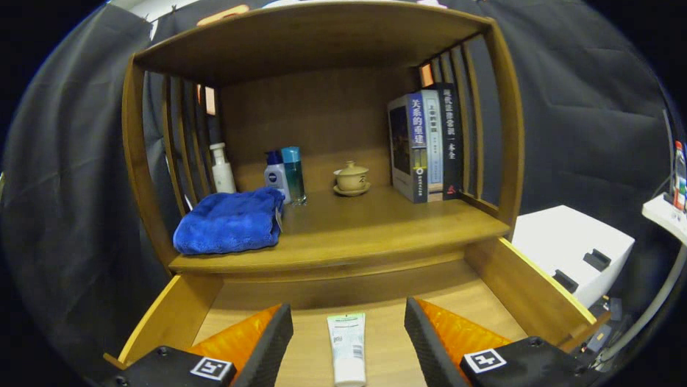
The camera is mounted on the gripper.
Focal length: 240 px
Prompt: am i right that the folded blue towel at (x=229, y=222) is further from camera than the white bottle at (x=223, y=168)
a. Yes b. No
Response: b

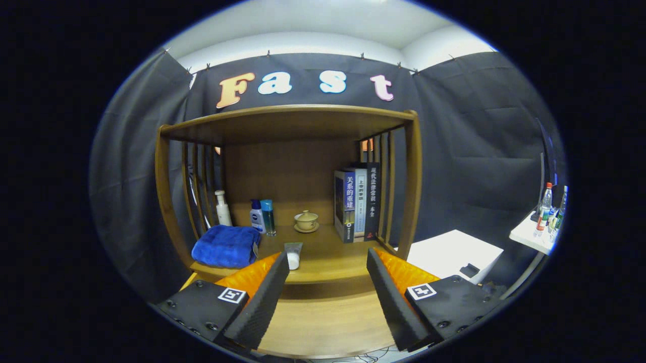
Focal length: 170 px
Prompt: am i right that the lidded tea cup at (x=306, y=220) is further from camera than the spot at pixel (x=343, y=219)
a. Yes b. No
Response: a

